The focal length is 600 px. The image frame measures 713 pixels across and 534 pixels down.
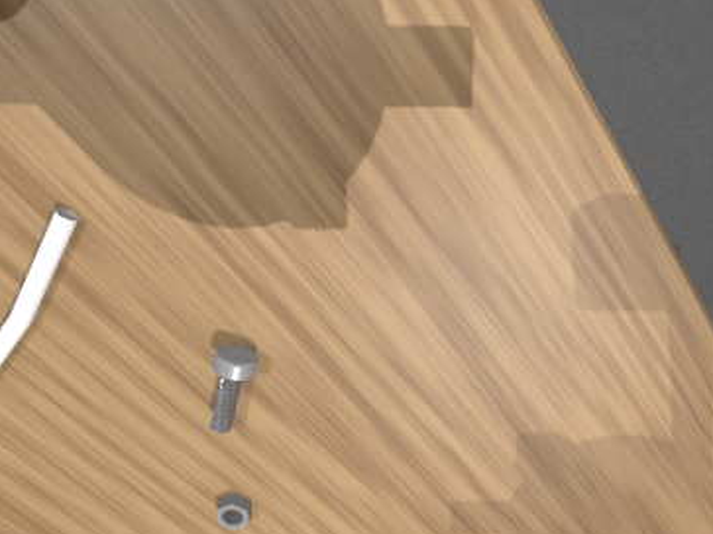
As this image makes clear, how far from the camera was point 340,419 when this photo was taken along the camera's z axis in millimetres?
240

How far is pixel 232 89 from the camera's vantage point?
20.1 cm

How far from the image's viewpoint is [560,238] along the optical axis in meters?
0.207

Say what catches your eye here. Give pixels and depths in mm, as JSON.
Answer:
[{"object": "bolt", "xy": [232, 370], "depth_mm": 218}, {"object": "nut", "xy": [230, 517], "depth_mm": 258}]

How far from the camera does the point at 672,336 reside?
216mm

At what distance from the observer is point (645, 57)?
0.907 metres

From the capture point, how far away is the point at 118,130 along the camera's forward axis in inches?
8.20

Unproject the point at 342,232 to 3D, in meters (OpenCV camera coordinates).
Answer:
(-0.003, -0.011, 0.213)

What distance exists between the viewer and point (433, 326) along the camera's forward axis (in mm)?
223

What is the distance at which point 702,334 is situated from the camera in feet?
0.704
